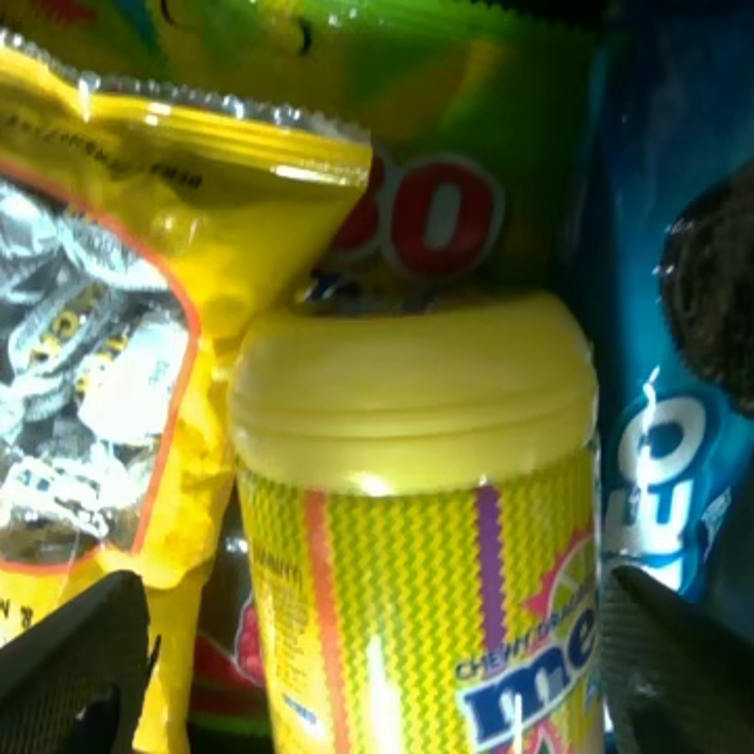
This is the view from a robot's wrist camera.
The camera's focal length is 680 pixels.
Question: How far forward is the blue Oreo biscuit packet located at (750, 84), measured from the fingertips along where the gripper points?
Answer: 25 mm.

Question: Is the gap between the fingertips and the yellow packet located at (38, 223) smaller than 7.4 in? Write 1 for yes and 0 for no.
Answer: 1

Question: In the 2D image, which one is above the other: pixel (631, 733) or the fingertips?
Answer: The fingertips.

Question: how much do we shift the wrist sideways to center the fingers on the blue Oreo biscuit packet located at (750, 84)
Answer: 51 mm to the right.

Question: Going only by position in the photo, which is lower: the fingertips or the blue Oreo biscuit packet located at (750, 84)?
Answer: The fingertips.

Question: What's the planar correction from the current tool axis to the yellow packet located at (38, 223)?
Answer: 53 mm to the left, 48 mm up.

